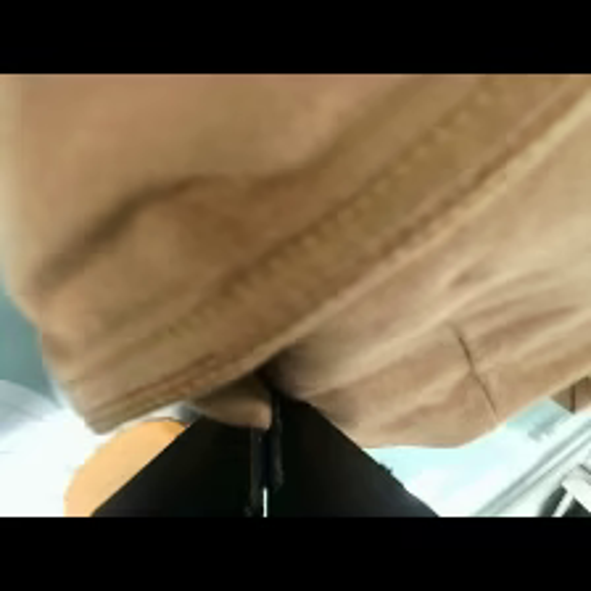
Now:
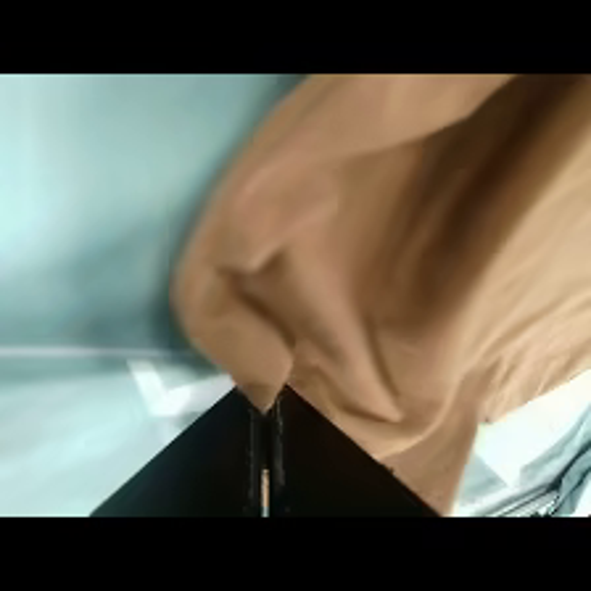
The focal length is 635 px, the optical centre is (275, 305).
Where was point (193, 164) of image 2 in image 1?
out of view
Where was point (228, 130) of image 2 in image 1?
out of view
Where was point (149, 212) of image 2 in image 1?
out of view
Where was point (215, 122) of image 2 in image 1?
out of view
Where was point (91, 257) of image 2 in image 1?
out of view
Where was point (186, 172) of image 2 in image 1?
out of view
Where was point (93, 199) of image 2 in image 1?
out of view
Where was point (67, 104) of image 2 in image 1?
out of view
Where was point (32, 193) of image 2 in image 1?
out of view
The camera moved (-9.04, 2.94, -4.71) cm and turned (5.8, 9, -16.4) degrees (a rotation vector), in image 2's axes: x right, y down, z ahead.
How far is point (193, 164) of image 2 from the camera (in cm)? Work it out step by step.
In image 1: out of view, so can't triangulate
Estimated depth: about 12.4 cm
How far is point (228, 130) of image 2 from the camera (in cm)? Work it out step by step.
In image 1: out of view, so can't triangulate
Estimated depth: about 12.4 cm
